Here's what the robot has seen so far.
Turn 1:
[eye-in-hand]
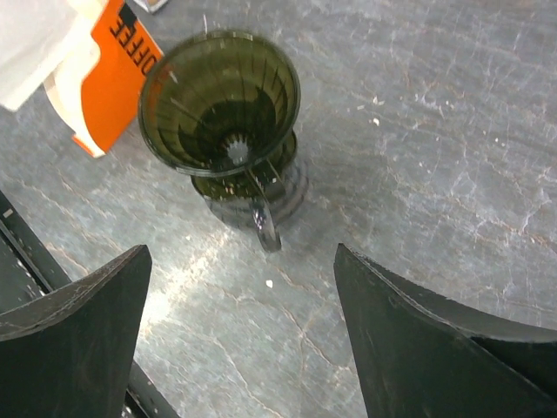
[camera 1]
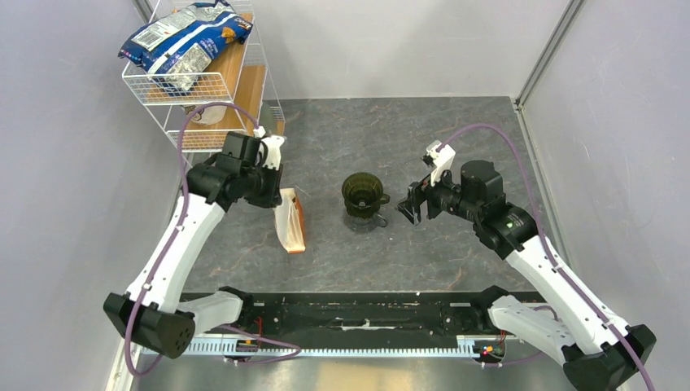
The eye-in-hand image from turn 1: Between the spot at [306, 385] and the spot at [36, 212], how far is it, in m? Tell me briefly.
approx 0.356 meters

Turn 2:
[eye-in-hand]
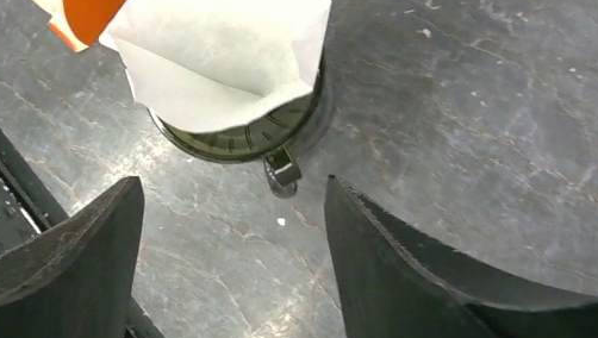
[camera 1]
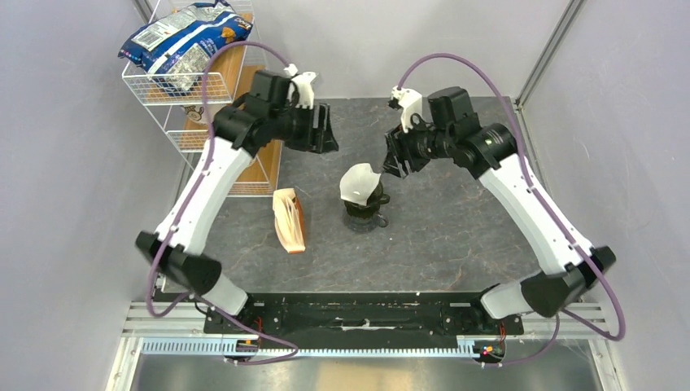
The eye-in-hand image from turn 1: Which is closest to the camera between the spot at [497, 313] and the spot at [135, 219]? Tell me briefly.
Going with the spot at [497, 313].

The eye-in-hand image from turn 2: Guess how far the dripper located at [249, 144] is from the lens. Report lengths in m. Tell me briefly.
0.281 meters.

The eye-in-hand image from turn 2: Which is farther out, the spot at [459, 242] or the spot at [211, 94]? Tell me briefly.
It's the spot at [459, 242].

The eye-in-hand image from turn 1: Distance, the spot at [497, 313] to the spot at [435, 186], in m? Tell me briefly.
Looks like 0.128 meters.

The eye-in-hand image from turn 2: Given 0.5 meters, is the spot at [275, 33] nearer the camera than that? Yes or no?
Yes.

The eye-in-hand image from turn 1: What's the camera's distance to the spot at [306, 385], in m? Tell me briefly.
I'd say 0.347 meters.

